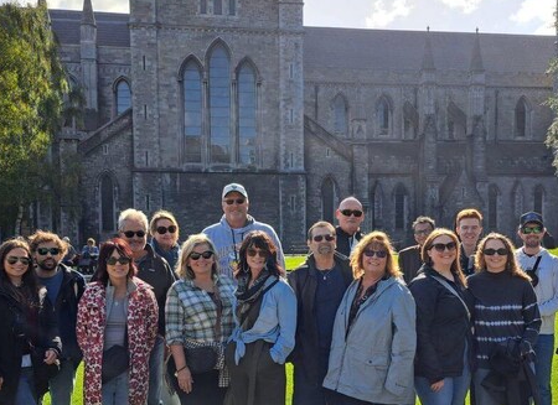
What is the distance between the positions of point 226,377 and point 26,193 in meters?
23.1

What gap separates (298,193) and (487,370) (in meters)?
26.0

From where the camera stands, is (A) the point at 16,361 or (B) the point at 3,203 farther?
(B) the point at 3,203

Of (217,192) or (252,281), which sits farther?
(217,192)

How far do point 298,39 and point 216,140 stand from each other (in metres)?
6.47

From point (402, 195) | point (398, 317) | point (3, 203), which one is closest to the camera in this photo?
point (398, 317)

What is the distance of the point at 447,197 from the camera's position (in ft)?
123

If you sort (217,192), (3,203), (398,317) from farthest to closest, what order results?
(217,192), (3,203), (398,317)

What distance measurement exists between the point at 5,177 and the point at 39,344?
2228 centimetres

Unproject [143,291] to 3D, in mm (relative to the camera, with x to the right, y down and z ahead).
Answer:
(-1076, 711, 4871)

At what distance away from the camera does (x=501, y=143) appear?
43.7 m

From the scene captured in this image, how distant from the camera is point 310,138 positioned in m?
32.5

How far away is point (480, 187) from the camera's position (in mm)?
38703

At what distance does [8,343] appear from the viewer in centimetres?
454

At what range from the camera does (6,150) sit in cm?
2498

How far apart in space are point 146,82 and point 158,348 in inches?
1043

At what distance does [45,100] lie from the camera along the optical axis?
2802 cm

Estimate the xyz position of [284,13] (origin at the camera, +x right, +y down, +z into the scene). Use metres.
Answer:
(0.29, -9.25, 31.33)

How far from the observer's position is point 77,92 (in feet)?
117

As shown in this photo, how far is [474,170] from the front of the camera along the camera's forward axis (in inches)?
1523

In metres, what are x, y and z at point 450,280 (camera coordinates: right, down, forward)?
(1.38, 0.63, 4.89)

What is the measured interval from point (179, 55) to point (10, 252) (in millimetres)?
27059

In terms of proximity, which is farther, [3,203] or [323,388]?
[3,203]
